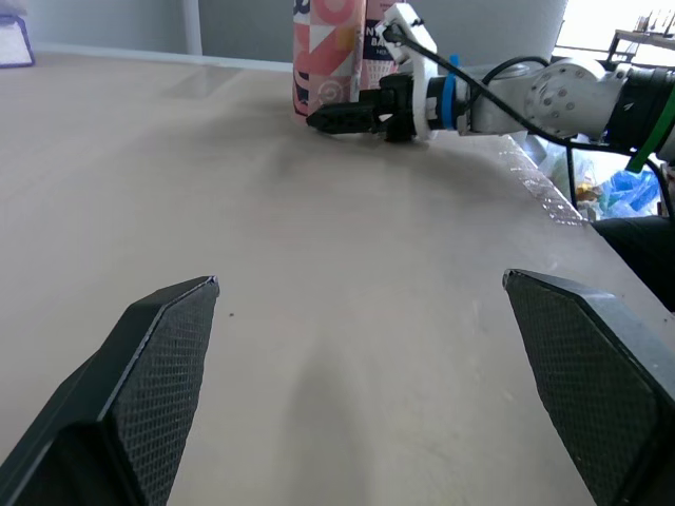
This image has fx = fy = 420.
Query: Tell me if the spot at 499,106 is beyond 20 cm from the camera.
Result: yes
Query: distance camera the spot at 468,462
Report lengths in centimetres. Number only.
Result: 13.6
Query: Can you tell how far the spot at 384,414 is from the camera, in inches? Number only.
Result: 5.9
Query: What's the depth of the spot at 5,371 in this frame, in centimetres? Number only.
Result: 15.5
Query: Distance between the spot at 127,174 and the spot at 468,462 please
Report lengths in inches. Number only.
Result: 11.5
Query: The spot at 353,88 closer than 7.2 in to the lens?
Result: no
